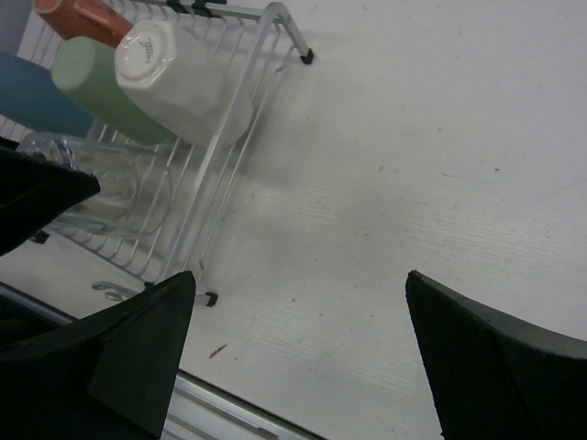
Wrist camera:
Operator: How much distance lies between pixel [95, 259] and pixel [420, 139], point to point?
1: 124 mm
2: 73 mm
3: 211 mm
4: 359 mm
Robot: 4
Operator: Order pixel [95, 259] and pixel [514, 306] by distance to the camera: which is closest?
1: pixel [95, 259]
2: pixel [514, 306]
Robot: 2
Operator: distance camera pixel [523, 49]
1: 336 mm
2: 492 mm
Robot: 1
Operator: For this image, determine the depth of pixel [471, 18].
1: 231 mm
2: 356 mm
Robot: 2
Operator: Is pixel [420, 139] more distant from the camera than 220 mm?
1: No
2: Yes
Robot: 2
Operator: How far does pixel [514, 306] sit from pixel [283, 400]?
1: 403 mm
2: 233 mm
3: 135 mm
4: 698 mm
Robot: 2
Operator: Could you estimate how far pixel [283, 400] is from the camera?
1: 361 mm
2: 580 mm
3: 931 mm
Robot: 1
